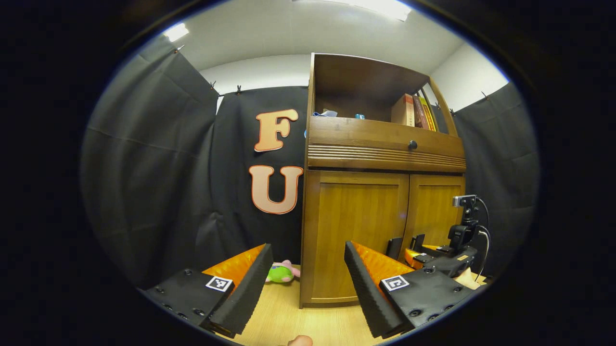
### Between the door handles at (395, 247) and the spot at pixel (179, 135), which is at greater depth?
spot at pixel (179, 135)

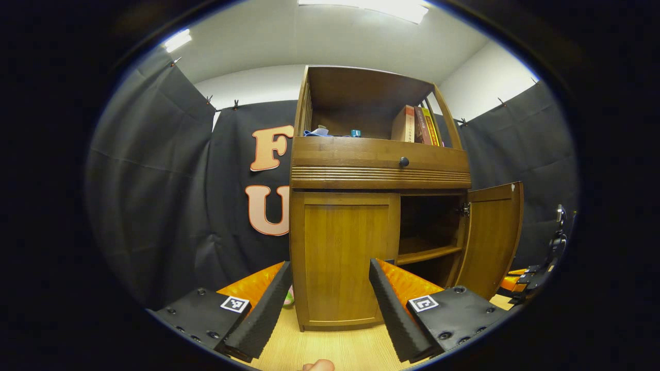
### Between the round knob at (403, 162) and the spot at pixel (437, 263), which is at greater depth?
spot at pixel (437, 263)

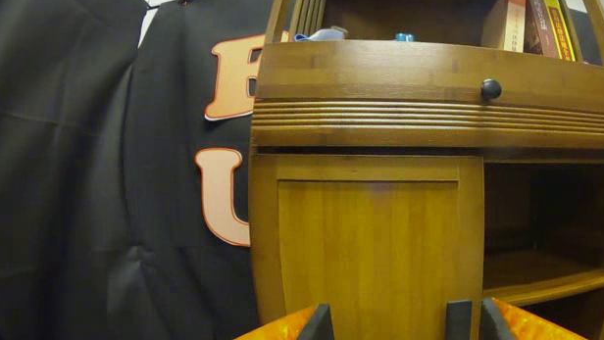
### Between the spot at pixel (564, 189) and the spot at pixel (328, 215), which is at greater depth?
spot at pixel (564, 189)

